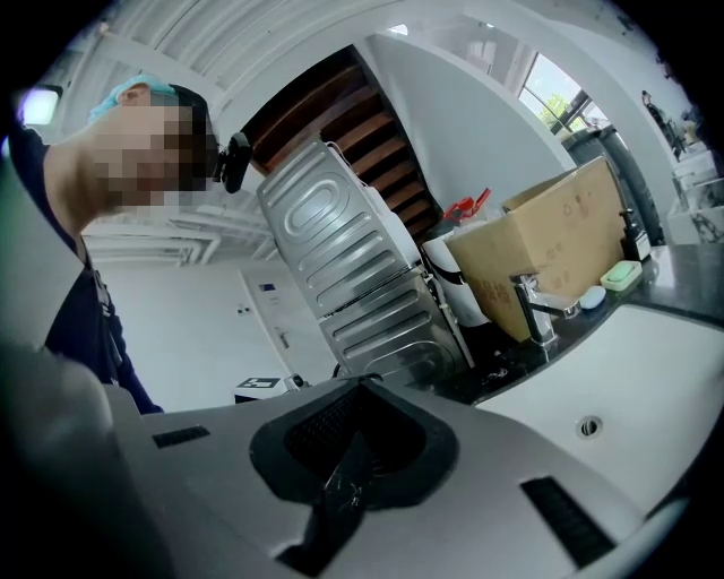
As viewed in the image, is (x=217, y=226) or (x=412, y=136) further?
(x=217, y=226)

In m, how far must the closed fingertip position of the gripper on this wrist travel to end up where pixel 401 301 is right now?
0.568

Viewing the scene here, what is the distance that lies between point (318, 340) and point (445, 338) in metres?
2.505

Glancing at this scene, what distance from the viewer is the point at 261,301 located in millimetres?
2222

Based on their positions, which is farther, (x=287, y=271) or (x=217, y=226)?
(x=287, y=271)

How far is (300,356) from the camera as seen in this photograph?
230.4cm

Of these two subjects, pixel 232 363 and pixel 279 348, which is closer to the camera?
pixel 232 363

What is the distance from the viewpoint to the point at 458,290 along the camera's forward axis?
3.817ft

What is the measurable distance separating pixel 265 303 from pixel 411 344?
2257 mm

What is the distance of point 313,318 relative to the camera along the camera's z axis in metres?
2.991

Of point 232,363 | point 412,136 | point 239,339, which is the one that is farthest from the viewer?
point 239,339

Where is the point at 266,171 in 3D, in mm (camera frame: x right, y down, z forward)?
(-866, -1095, 1229)

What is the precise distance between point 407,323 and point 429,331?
0.091 meters

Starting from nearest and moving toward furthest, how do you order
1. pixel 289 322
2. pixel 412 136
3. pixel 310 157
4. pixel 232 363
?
pixel 310 157, pixel 412 136, pixel 232 363, pixel 289 322

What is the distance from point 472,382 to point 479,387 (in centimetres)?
2.3

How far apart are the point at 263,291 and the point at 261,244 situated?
0.703 metres

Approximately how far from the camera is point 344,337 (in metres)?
0.744

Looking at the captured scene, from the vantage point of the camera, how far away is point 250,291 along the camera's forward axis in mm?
2133

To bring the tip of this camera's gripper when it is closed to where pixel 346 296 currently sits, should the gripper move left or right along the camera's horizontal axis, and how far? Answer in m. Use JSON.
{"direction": "left", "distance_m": 0.059}

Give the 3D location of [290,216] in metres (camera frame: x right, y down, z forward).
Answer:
(-0.350, -0.368, 0.751)

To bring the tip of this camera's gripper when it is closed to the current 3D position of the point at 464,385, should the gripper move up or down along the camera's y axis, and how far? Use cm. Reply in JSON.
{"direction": "down", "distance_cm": 15.9}

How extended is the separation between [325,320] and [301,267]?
270 mm

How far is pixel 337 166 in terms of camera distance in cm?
65.8

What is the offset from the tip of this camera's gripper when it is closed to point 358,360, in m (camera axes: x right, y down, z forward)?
(-0.013, 0.254, 0.634)

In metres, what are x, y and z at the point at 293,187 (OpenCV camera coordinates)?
(-0.339, -0.519, 0.729)

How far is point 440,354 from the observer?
63.2 centimetres

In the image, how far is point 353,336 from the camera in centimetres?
73.0
